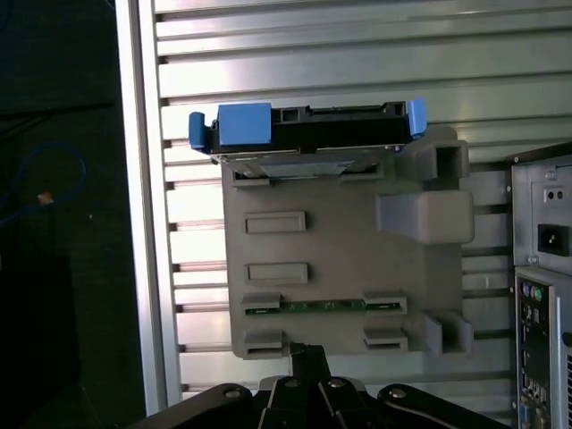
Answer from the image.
The range from the camera to point <270, 123> is 17 cm.
Of point <317, 172> and point <111, 252>, the one in front from the camera's view is point <317, 172>.
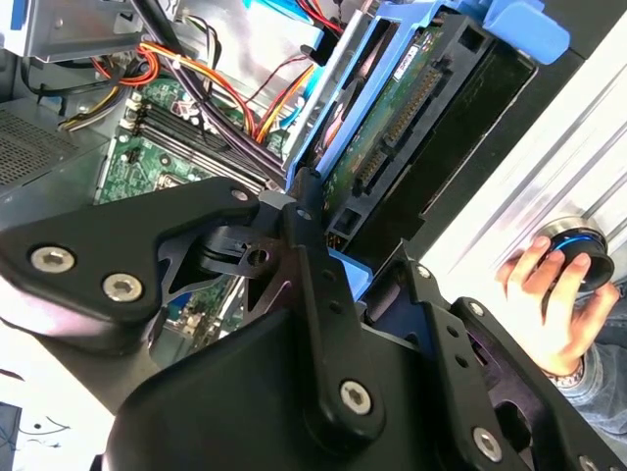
The range from the camera to point <109, 314> is 6 cm.
Of point <54, 183> and point <241, 351>, the one in front from the camera's view is point <241, 351>.
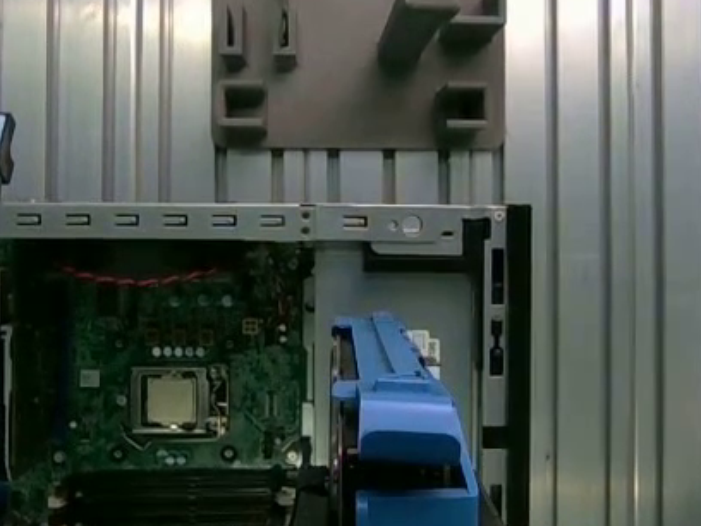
The range from the camera to point <100, 88> is 47 cm.
Of point <435, 370> and point <207, 79>, the one in front from the camera's view is point <435, 370>.
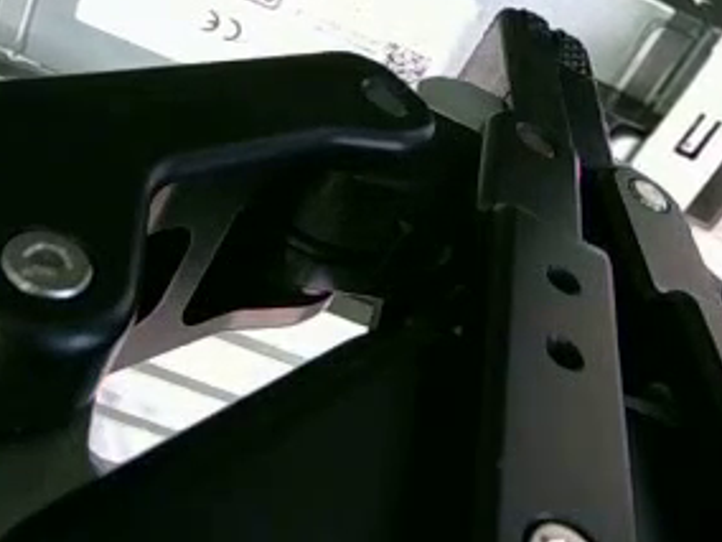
The range from the camera to point <296, 148> is 10 cm.
Of point <619, 148> and point <504, 436>, the one in front from the camera's view is point <504, 436>.
